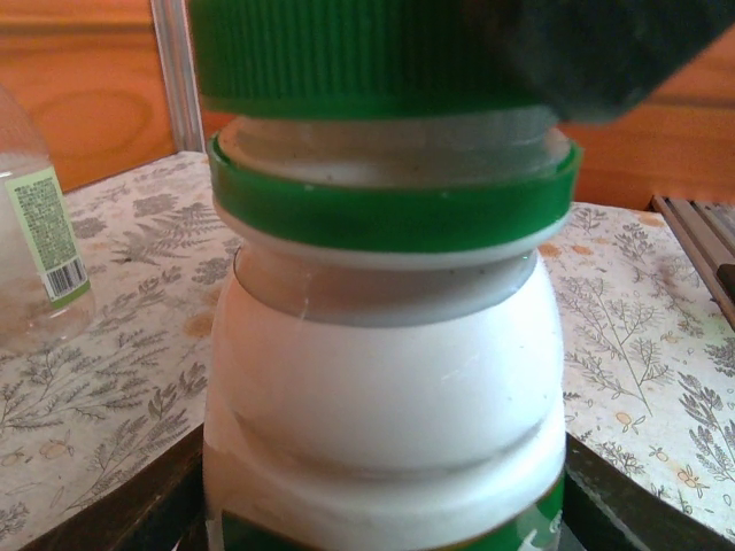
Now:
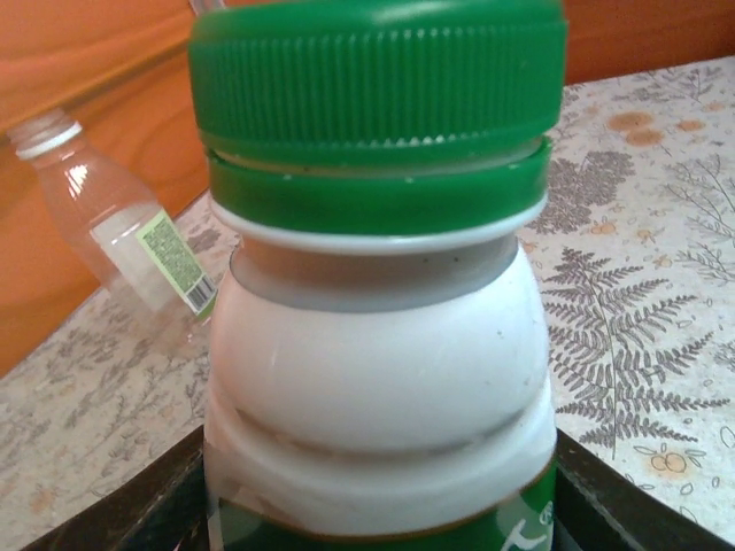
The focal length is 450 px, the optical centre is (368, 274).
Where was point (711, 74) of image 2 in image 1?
[599, 215]
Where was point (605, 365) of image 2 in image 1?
hidden
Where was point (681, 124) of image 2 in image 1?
[575, 247]
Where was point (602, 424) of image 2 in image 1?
hidden
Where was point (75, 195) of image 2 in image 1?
out of view
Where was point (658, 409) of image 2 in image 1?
hidden
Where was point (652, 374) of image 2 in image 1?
hidden
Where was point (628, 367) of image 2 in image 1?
hidden
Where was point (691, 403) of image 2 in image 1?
hidden
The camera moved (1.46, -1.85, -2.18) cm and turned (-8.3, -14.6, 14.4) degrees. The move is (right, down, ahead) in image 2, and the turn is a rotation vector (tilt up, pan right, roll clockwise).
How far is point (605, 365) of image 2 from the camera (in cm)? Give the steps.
Match in image 1: hidden, so can't triangulate
Depth ≈ 24.6 cm
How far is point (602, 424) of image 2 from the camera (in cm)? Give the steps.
Match in image 1: hidden, so can't triangulate
Depth ≈ 22.2 cm
